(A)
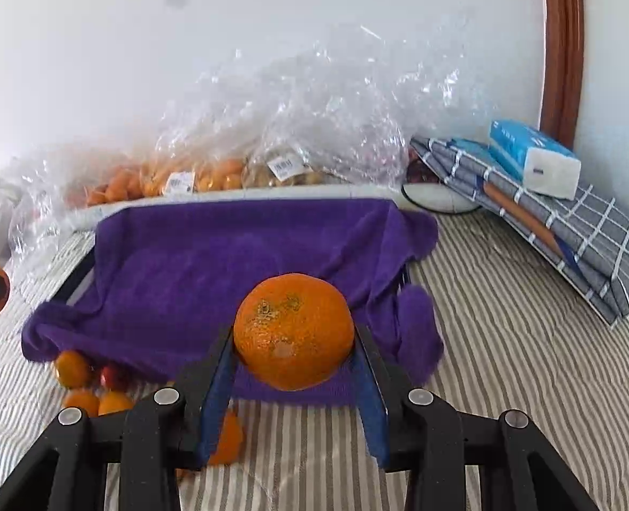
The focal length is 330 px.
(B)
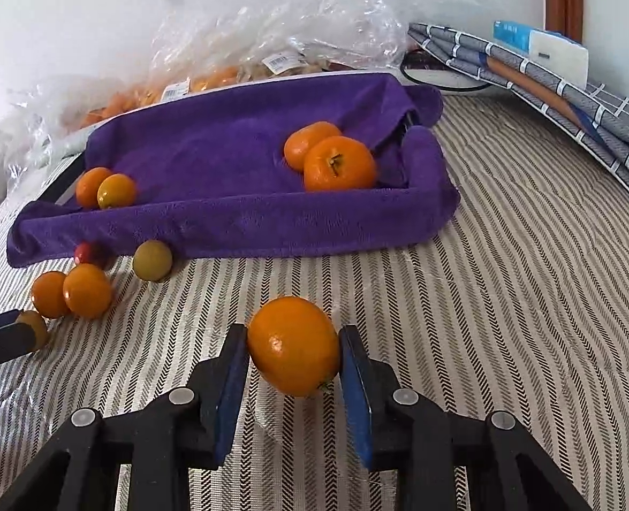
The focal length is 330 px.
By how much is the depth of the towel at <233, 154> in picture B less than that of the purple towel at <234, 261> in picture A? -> 0.055 meters
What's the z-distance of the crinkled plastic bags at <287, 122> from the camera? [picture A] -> 0.422 meters
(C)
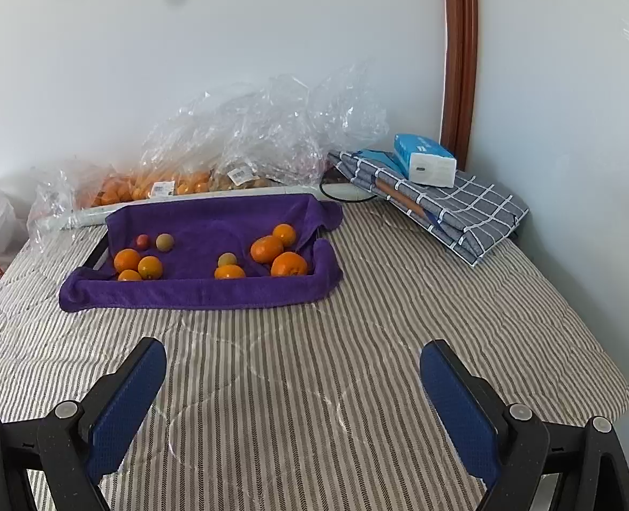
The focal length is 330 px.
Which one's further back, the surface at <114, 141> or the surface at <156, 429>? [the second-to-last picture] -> the surface at <114, 141>
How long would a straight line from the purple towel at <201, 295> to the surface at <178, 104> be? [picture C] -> 0.439 meters
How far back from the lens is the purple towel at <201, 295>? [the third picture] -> 0.360 meters
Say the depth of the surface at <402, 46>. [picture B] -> 0.295 meters
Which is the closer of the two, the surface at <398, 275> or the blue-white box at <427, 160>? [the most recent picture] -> the surface at <398, 275>
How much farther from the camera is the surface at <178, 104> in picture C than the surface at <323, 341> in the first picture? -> 0.474 meters
